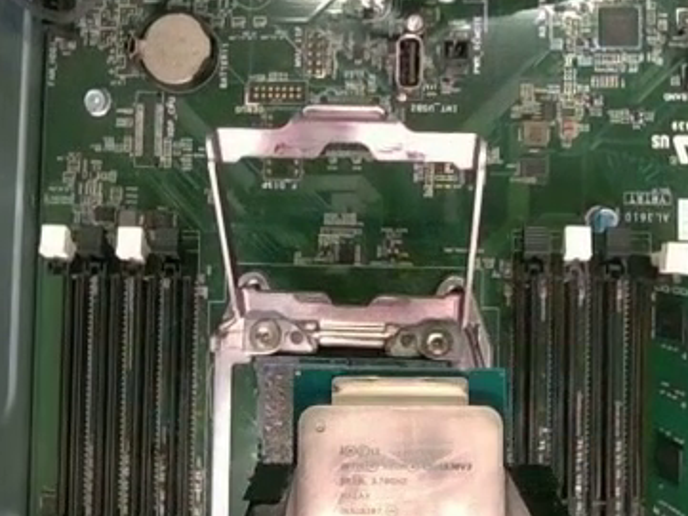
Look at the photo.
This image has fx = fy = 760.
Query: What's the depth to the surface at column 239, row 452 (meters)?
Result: 0.211
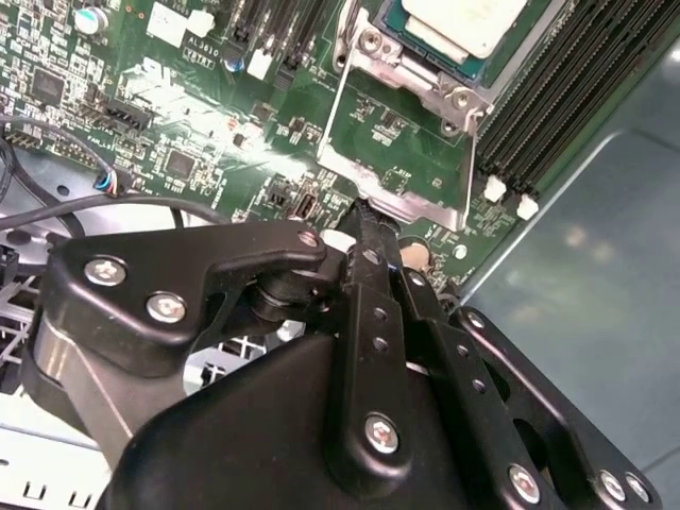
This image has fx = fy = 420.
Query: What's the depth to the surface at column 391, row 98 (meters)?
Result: 0.182
